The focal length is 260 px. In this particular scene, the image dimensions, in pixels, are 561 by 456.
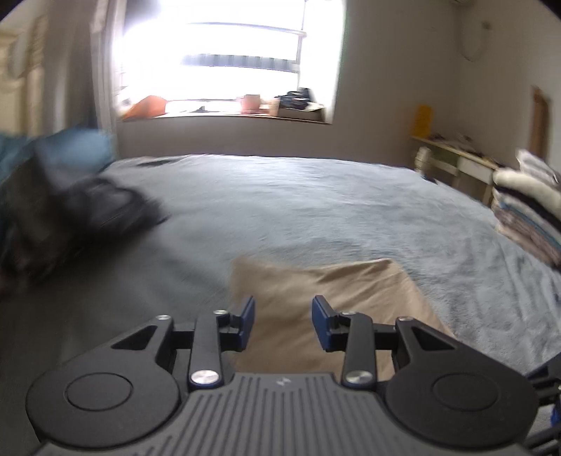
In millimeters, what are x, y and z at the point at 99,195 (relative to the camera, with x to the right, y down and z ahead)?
(-257, -64, 294)

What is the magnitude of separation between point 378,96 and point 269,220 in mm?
1701

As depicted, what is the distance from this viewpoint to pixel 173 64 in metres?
1.646

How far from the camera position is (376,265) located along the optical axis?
295mm

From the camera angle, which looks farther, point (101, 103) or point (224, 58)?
point (224, 58)

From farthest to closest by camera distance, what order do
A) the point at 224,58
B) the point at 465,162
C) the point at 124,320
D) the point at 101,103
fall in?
the point at 224,58
the point at 465,162
the point at 101,103
the point at 124,320

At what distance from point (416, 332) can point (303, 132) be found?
5.681ft

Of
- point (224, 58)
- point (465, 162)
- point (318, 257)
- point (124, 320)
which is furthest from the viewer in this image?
point (224, 58)

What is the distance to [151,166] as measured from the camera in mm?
728

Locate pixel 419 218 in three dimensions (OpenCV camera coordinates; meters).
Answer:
(0.315, -0.054, 0.549)

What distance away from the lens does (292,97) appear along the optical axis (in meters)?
1.722

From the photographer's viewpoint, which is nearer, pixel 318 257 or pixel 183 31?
pixel 318 257

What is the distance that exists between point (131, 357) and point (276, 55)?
2441 mm

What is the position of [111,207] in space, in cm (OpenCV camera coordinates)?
(-24.9, -5.0, 31.6)

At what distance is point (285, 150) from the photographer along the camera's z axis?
1.659m

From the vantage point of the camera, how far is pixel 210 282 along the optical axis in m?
0.295

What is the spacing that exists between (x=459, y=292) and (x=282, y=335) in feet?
0.921

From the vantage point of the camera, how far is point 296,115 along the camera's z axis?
1.670 meters

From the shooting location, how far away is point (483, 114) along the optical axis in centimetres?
149.1

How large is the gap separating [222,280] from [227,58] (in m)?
2.203

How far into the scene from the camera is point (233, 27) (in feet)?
5.356

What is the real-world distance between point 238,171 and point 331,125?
1.203m
